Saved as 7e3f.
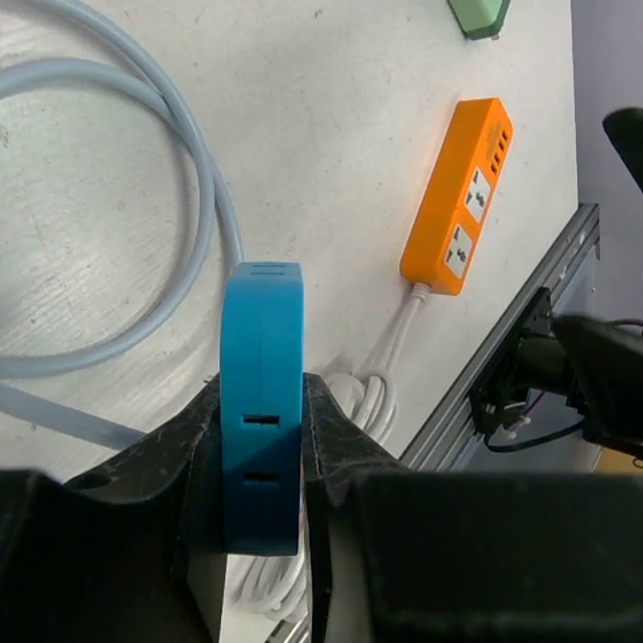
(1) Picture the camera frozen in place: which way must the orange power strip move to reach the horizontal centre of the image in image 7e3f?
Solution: left
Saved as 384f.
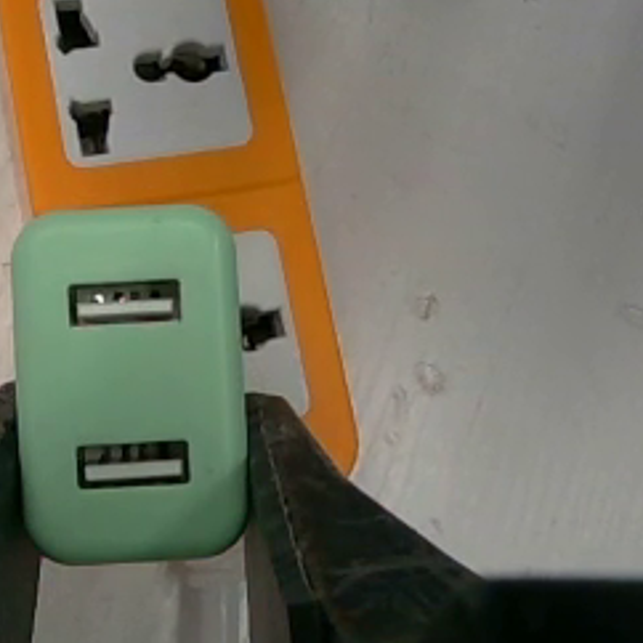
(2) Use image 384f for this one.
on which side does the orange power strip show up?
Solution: left
